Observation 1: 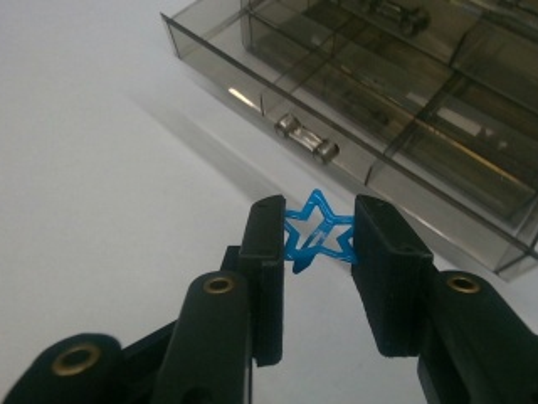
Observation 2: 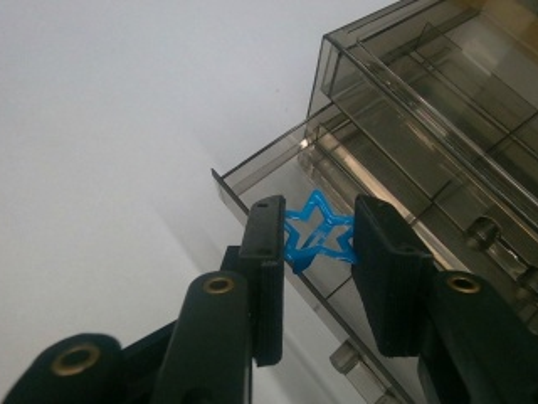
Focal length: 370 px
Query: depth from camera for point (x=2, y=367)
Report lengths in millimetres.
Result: 189 mm
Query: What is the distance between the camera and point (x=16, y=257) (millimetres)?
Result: 214 mm
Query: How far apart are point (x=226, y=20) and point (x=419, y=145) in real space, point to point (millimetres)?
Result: 232 mm
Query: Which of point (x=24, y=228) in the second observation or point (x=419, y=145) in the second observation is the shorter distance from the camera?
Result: point (x=419, y=145) in the second observation
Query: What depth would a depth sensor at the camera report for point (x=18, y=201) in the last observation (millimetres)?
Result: 230 mm
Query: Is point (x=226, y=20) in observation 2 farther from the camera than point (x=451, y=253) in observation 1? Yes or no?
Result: yes
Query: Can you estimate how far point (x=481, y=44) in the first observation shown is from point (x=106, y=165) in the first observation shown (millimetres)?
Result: 218 mm
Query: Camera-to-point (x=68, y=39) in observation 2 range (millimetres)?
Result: 294 mm
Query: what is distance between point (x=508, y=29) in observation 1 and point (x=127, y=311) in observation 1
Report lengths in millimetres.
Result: 220 mm
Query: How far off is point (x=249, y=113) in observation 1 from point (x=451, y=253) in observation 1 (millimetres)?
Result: 158 mm
